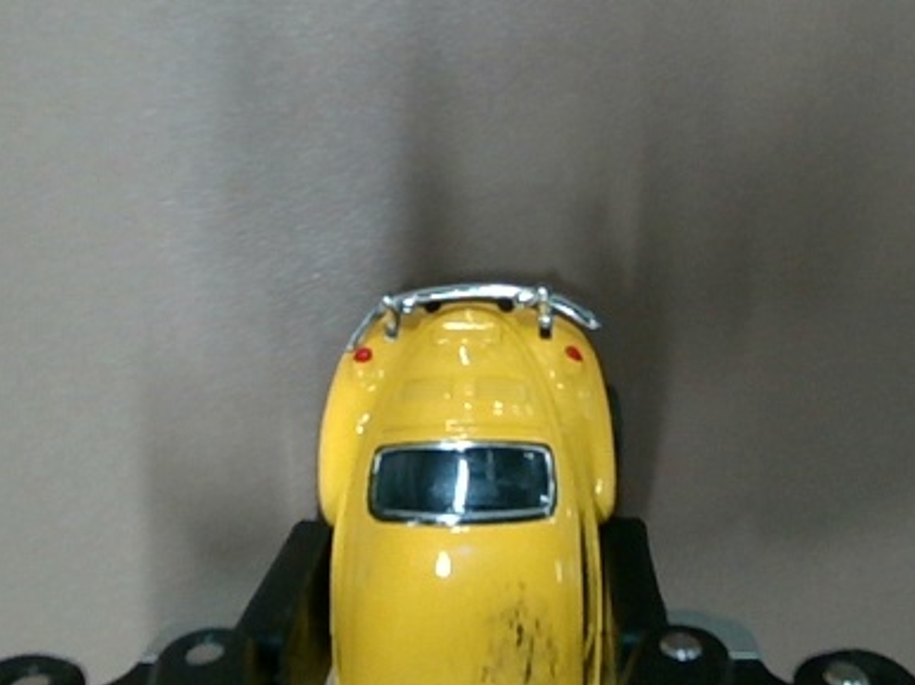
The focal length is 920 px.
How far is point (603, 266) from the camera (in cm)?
15.7
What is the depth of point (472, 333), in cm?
13.8
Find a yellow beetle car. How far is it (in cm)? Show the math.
Location: (465, 458)
Edges: (335, 530), (598, 530)
Size in the image = 598 - 335 = 263 px
Actual size ~ 3.7 cm
Distance from the camera = focal length * actual size / size in the image = 920 * 3.7 / 263 = 12.9 cm
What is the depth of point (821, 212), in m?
0.158
